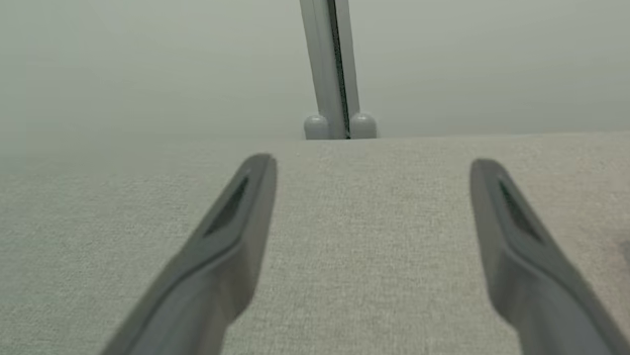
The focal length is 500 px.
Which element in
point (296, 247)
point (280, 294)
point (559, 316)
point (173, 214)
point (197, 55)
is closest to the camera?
point (559, 316)

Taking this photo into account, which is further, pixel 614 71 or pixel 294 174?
pixel 614 71

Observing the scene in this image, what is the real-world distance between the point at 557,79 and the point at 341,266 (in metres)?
0.49

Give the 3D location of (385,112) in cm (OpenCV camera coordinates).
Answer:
(10.4, -9.8, 72.7)

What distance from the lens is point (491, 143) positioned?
0.42m

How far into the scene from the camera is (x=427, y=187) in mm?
364

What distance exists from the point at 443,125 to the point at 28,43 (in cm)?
64.5

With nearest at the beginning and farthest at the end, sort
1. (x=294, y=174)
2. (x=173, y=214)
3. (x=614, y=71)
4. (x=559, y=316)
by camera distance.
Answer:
(x=559, y=316), (x=173, y=214), (x=294, y=174), (x=614, y=71)

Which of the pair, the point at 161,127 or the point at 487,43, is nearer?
the point at 487,43

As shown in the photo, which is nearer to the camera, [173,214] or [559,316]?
[559,316]

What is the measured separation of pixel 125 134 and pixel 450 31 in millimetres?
549

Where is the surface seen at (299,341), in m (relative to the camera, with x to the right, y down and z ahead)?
(-0.008, 0.084, 0.265)

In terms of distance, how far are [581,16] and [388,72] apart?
264 millimetres

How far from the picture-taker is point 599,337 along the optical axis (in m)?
0.06

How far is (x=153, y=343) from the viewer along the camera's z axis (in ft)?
0.23

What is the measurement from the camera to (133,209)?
0.39m

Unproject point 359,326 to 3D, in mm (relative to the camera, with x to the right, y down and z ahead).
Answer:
(24, 78, 267)

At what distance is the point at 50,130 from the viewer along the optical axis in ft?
2.91

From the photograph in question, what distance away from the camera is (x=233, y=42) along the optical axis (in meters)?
0.72

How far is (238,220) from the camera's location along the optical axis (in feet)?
0.29

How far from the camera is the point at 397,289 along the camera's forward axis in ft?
0.93

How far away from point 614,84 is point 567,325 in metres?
0.68

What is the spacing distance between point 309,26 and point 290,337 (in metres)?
0.50
